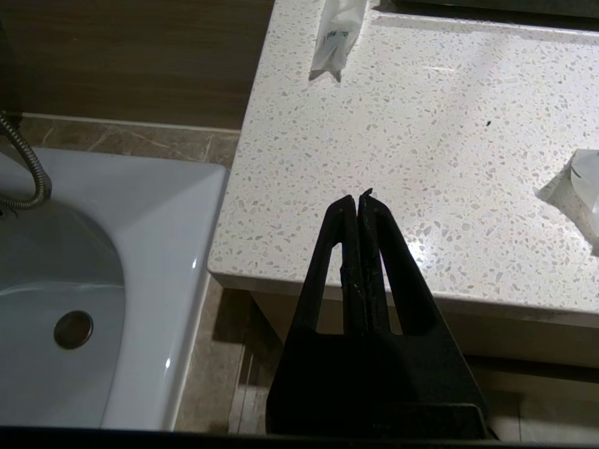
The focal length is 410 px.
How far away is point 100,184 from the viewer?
0.589 m

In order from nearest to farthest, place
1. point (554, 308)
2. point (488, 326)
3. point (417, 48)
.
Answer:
point (554, 308), point (488, 326), point (417, 48)

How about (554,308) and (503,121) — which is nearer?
(554,308)

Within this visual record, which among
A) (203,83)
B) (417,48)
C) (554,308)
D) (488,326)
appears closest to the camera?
(554,308)

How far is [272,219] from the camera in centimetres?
28.7

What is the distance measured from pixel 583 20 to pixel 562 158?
0.513ft

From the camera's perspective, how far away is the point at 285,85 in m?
0.339

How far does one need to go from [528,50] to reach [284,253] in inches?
11.08

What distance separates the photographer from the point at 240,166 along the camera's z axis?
12.08 inches

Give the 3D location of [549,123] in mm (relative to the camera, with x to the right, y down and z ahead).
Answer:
(199, -81, 311)

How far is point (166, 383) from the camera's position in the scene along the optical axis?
43.6 centimetres

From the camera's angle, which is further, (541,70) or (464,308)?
(541,70)

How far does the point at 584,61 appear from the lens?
33.5 centimetres

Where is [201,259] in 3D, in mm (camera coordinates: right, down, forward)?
(-123, 45, 520)

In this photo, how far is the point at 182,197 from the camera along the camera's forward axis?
0.568 m

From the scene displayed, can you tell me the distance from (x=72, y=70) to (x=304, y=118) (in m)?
0.426

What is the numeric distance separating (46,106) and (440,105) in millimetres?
616

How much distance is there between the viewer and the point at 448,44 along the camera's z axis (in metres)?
0.353

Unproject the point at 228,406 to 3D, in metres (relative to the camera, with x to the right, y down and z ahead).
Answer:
(-0.079, 0.204, 0.455)

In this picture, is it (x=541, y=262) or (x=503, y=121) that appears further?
(x=503, y=121)

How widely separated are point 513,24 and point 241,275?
1.077 feet

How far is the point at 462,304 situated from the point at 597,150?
5.86 inches

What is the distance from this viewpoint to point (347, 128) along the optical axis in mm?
317
